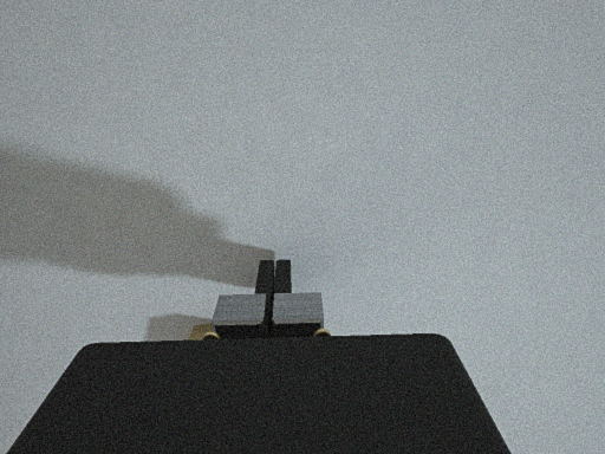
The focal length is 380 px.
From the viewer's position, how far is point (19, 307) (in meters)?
0.186

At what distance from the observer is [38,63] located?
13.7 cm

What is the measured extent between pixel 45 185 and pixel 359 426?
0.504 feet

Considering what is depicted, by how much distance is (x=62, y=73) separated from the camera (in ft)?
0.454

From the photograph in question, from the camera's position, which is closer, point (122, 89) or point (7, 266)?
point (122, 89)

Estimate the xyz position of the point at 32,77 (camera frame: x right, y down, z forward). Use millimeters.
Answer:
(-99, -55, 139)

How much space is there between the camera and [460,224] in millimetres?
162

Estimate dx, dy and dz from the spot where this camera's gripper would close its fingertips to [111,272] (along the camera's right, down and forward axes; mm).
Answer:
(-77, -2, 6)

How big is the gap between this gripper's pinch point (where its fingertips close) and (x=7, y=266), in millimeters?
125

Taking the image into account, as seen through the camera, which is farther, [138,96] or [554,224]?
[554,224]

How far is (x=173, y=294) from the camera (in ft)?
0.595

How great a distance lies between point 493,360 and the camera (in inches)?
7.73

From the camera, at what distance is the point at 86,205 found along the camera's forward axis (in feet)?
0.529

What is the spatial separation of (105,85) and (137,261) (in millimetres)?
76

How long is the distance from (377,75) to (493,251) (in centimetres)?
9.3

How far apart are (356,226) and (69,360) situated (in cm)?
16.8

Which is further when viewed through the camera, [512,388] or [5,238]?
[512,388]

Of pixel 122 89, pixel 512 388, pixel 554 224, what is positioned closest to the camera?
pixel 122 89

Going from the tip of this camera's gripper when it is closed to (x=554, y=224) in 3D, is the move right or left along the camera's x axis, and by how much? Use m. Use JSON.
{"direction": "right", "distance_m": 0.120}

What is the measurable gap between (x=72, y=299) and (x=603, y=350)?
26.6 centimetres

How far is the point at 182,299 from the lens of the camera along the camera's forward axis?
0.182 m

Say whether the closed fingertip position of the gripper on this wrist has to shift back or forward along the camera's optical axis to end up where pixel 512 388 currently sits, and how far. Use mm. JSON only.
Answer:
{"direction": "forward", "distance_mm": 34}

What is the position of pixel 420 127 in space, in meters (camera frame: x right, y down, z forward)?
(0.045, -0.038, 0.145)

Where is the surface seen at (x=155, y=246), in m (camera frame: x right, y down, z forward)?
(-0.066, 0.009, 0.170)

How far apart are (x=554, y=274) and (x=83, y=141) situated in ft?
0.690

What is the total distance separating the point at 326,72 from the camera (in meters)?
0.137

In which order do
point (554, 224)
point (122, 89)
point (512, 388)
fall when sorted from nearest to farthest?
point (122, 89), point (554, 224), point (512, 388)
